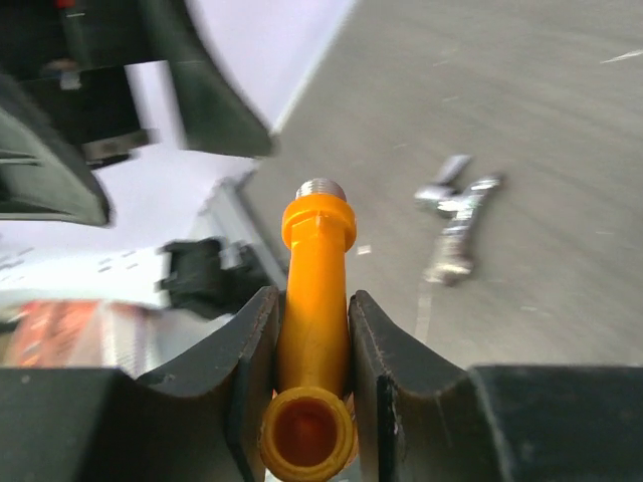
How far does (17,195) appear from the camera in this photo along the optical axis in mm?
179

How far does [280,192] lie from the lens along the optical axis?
64.4 centimetres

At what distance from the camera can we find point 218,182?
0.830 metres

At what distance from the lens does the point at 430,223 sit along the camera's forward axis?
0.430m

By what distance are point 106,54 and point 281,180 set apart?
43.5cm

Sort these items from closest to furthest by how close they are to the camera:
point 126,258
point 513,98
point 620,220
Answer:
point 620,220
point 513,98
point 126,258

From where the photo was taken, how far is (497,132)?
40.3cm

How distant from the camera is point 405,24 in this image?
544 mm

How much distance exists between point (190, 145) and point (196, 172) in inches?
22.78

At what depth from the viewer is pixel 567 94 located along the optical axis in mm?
364

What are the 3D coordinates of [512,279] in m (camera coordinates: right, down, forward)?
(0.156, 0.032, 0.354)

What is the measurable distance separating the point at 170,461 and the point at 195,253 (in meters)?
0.493

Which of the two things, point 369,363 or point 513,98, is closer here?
point 369,363

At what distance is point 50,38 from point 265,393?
209 millimetres

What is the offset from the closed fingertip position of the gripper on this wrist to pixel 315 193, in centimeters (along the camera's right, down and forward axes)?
(0.1, -3.7, 0.6)

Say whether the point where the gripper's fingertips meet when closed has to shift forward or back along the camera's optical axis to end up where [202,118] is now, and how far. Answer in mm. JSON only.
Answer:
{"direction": "forward", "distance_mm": 85}

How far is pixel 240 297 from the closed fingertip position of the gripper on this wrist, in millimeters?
436

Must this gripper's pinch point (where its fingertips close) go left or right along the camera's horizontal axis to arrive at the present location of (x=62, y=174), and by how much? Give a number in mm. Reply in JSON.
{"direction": "left", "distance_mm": 89}

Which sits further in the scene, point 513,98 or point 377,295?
point 377,295

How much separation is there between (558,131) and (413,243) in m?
0.161

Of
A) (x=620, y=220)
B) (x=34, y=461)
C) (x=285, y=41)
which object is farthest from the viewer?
(x=285, y=41)

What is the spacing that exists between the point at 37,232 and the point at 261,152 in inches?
26.06

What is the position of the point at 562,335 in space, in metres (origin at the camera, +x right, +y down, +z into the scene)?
(0.176, 0.069, 0.314)

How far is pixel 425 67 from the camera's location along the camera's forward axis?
0.496m

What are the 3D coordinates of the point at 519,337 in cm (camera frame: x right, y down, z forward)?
(15.5, 7.6, 33.6)

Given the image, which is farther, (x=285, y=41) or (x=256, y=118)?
(x=285, y=41)

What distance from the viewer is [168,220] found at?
2.730 ft
